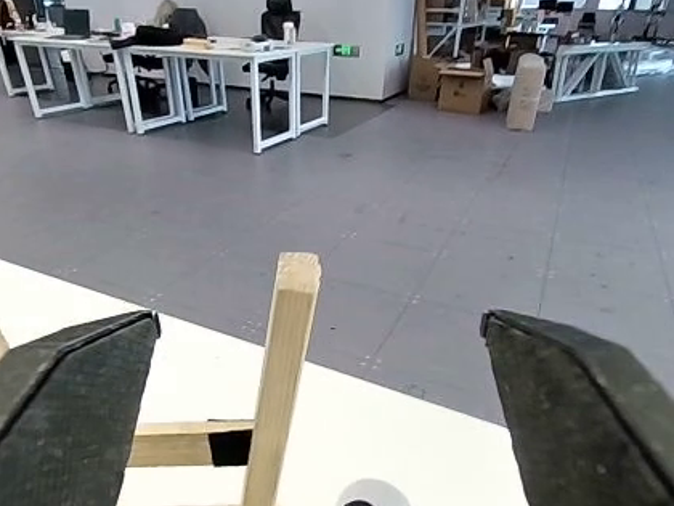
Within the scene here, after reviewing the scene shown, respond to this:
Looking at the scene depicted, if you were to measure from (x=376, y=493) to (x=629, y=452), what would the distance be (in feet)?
1.217

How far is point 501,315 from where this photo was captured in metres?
0.097

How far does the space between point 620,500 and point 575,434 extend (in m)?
0.010

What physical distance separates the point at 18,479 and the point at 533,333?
7.8 cm

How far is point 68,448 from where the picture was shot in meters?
0.067

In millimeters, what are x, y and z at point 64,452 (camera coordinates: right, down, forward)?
(-39, 28, 66)

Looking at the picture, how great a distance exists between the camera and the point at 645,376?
0.066 m

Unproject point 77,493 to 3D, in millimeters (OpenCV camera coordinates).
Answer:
(-38, 35, 68)

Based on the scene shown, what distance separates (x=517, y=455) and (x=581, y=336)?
27mm

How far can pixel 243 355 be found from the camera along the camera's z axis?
1.755 ft

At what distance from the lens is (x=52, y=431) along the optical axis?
0.064 m

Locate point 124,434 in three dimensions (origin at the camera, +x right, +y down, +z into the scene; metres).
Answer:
(-0.039, 0.033, 0.085)

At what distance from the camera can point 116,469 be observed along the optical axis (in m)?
0.081

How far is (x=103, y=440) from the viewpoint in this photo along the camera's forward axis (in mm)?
77

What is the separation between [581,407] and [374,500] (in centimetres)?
36.1

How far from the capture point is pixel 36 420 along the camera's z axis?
2.41 inches

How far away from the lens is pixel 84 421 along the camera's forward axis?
0.072 m

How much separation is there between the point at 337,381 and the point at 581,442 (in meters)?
0.449
